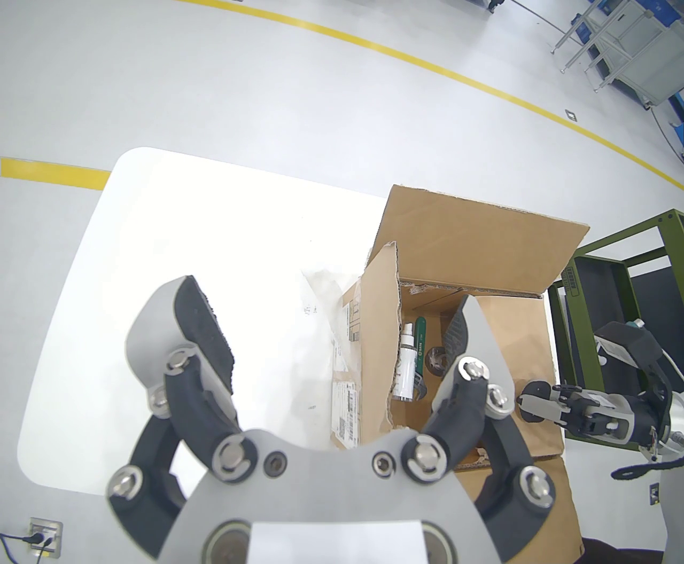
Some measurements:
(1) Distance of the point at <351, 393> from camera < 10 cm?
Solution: no
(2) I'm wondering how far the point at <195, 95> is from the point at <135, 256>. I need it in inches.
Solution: around 51.7 in
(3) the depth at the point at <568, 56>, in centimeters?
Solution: around 248.9 cm
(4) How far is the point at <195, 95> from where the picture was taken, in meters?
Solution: around 1.272 m
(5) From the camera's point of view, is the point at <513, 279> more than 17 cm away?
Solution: yes
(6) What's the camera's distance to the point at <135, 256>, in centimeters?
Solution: around 43.2 cm
